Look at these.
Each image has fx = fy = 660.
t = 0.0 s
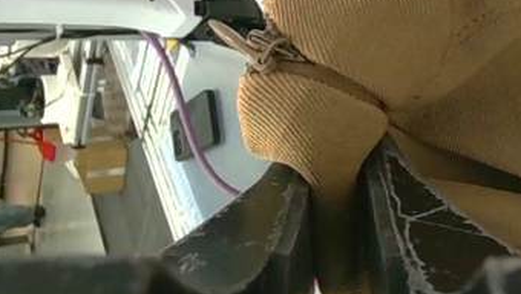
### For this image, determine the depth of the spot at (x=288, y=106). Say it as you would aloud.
One hundred nineteen millimetres

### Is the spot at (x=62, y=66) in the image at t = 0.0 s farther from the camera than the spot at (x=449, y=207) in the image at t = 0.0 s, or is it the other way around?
The spot at (x=62, y=66) in the image at t = 0.0 s

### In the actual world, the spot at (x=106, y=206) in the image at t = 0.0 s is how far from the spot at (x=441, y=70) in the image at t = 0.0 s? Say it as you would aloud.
Four thousand four hundred twenty-seven millimetres

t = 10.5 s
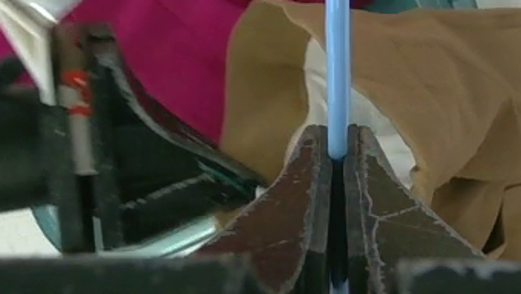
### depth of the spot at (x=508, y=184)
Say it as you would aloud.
Four hundred thirty-six millimetres

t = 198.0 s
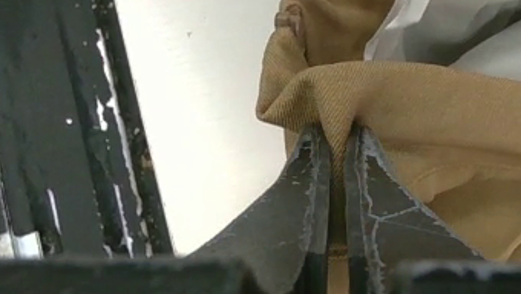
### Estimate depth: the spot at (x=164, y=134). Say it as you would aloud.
Three hundred forty-nine millimetres

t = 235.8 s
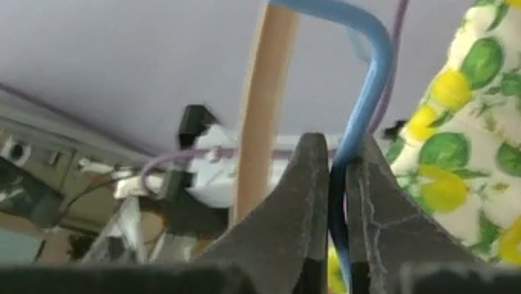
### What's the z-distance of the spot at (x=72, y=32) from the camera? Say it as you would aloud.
Nine hundred sixty-three millimetres

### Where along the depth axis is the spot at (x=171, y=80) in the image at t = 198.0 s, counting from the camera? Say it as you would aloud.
Three hundred fifty-one millimetres

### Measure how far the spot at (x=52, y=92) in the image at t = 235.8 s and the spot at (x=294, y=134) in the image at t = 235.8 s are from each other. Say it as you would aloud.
Three hundred seventy-three millimetres

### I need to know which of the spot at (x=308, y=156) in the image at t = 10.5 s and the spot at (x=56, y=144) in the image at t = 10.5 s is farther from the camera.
The spot at (x=56, y=144) in the image at t = 10.5 s

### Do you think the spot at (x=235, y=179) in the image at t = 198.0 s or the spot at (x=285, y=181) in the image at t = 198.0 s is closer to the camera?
The spot at (x=285, y=181) in the image at t = 198.0 s

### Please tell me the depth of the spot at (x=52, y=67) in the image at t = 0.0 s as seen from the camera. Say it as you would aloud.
One thousand five hundred eighty-two millimetres

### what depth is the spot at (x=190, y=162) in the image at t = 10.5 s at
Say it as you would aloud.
Three hundred thirty-five millimetres

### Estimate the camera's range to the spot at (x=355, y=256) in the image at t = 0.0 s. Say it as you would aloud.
One hundred twenty-seven millimetres

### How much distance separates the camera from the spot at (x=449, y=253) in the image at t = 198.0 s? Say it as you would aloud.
Seventy-nine millimetres

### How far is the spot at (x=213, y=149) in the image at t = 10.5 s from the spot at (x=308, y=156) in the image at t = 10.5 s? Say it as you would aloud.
Two hundred twenty-four millimetres

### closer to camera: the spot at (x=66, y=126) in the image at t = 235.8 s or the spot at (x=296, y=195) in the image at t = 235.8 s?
The spot at (x=296, y=195) in the image at t = 235.8 s

